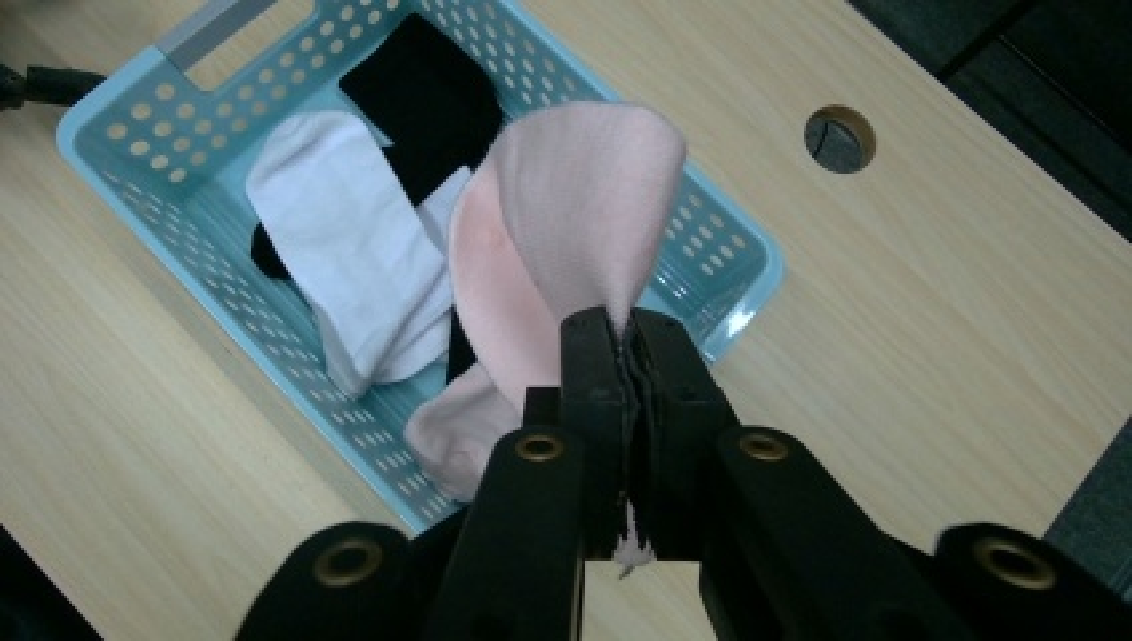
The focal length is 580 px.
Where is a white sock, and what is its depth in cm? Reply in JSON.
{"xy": [353, 247], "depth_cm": 33.1}
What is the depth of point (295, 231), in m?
0.338
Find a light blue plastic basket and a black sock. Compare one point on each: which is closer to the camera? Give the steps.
Light blue plastic basket: pixel (132, 121), depth ≈ 29.0 cm
Black sock: pixel (428, 92), depth ≈ 36.3 cm
Depths: 29.0 < 36.3
Closer to the camera: light blue plastic basket
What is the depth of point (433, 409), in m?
0.278
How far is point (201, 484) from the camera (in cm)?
32.4
